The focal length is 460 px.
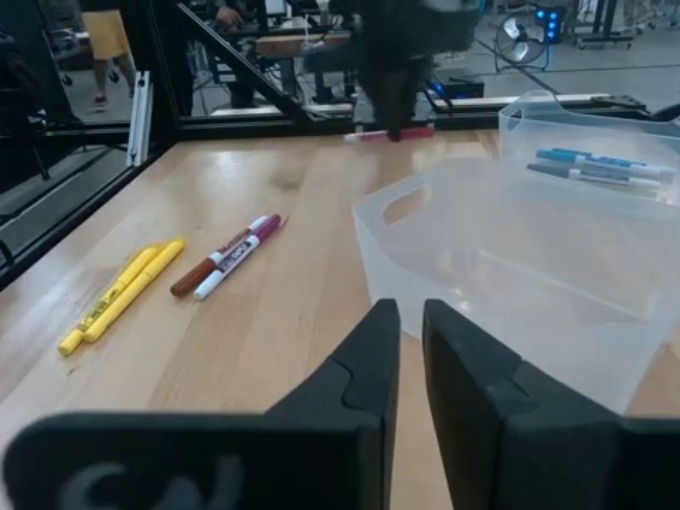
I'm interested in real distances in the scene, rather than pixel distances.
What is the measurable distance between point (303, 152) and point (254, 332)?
41.3 centimetres

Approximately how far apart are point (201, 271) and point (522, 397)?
362 millimetres

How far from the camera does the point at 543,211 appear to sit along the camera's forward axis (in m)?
0.339

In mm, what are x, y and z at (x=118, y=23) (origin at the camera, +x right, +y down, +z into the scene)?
(-342, -358, 723)

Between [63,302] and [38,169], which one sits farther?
[38,169]

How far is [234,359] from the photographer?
31.4 centimetres

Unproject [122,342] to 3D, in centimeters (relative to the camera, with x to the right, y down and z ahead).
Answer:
(-15.6, 6.3, 33.9)

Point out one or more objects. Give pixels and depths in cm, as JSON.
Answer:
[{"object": "empty tub", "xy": [550, 269], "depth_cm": 35.9}]

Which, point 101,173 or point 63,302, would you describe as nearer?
point 63,302

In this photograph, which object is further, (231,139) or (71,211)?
(231,139)

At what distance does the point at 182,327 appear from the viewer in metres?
0.348

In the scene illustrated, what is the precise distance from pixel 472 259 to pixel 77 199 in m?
0.488

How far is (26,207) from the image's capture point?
1.863ft

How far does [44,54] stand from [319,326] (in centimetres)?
81.1

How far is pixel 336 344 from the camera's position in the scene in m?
0.318

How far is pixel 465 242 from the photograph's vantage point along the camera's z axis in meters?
0.381

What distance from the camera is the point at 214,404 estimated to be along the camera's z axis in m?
0.280

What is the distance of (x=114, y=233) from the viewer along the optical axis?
500 millimetres
